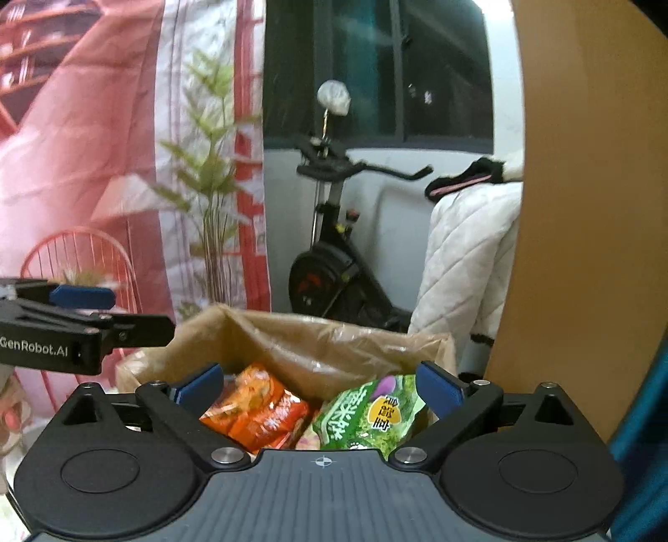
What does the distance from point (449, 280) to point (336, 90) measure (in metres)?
1.273

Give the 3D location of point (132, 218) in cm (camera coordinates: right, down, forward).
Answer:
(-57.4, -22.0, 80.1)

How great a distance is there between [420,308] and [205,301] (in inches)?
28.44

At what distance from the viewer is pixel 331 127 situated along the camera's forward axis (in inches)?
61.99

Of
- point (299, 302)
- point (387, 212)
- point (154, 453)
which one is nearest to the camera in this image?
point (154, 453)

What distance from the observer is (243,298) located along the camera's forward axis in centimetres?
115.0

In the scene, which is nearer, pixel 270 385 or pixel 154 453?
pixel 154 453

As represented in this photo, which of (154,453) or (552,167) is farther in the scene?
(552,167)

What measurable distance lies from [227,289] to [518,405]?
110.1 cm

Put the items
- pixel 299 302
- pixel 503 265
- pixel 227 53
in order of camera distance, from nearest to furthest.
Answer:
1. pixel 503 265
2. pixel 227 53
3. pixel 299 302

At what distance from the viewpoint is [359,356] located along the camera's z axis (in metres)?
0.362

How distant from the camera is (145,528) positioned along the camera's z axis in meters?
0.032

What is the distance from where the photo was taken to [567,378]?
1.362ft

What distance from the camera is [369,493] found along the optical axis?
47 mm

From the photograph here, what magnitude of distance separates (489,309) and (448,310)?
0.106 metres

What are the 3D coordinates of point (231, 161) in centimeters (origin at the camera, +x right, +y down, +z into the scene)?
(-30.6, -43.9, 95.8)

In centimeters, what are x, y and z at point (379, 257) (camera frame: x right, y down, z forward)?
(26.5, -16.0, 143.8)

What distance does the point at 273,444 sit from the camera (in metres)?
0.303

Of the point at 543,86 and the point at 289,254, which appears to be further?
the point at 289,254

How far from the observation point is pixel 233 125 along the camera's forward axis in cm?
91.5

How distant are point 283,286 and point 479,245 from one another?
1.157 meters

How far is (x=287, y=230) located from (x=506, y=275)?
1.171 metres

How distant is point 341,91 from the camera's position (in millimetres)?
1398
